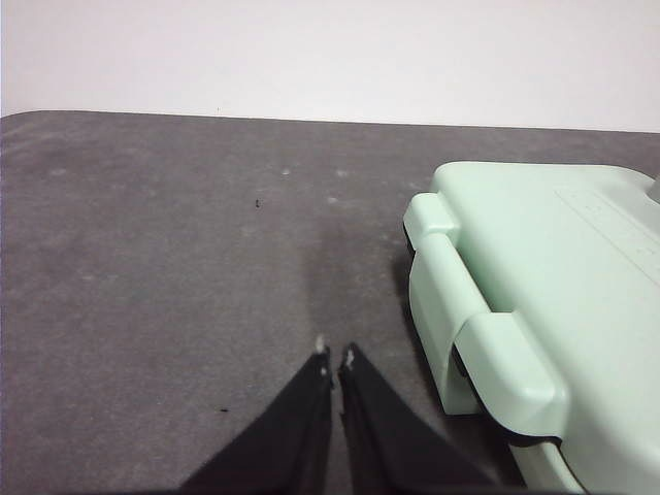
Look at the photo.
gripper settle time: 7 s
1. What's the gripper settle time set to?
7 s
2. What's the spatial distance between the point at (499,446) and the point at pixel (548,309)? (in centimeters) Reply in plain English.
Measured in 3D, the distance from the point at (499,446) to the point at pixel (548,309) is 8.9 centimeters.
3. Estimate the distance between the camera and the point at (339,291). (in centimeters) Reply in plain English.
The camera's distance to the point at (339,291) comes out to 34.8 centimeters.
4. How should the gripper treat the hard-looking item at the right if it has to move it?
Grip firmly, move slowly
5. I want the one farther from the camera, the point at (320,81) or the point at pixel (548,309). Reply in plain English.
Between the point at pixel (548,309) and the point at (320,81), the one that lies farther from the camera is the point at (320,81).
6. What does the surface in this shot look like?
It's a dark grey, slightly mottled flat surface with a pale wall or background behind it.
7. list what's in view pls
pale green plastic-looking object, dark grey surface, dark gripper tips
